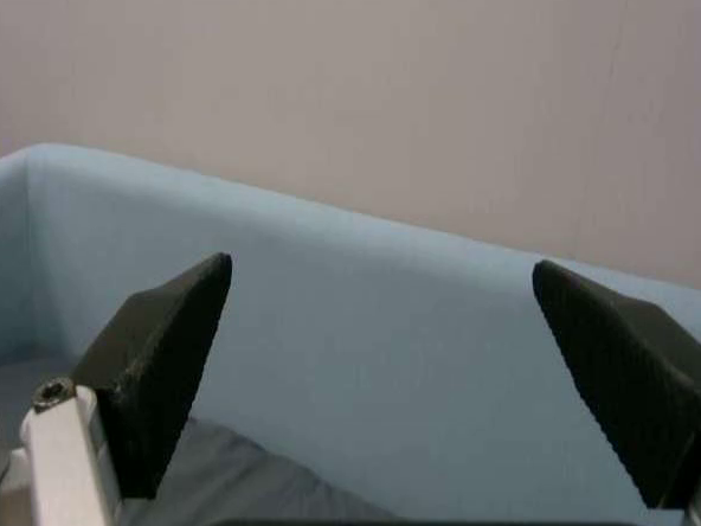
Q1. Tell me the distance from the viewpoint to pixel (137, 46).
[A] 45.9cm
[B] 305.1cm
[C] 86.3cm
[D] 162.3cm
A1. [C]

Q2. How far does the camera sit from the wall at (365, 91)?
[A] 51.3cm
[B] 36.0cm
[C] 73.1cm
A2. [C]

Q3. What's the range from the camera to pixel (617, 245)?
[A] 131.7cm
[B] 65.8cm
A3. [B]

Q4. What's the depth of pixel (249, 239) in this frame?
[A] 33.5cm
[B] 71.7cm
A4. [B]

Q5. Not the pixel distance, the real one: how far is pixel (137, 46) from the wall at (365, 91)?
[A] 53.9cm
[B] 96.9cm
A5. [A]

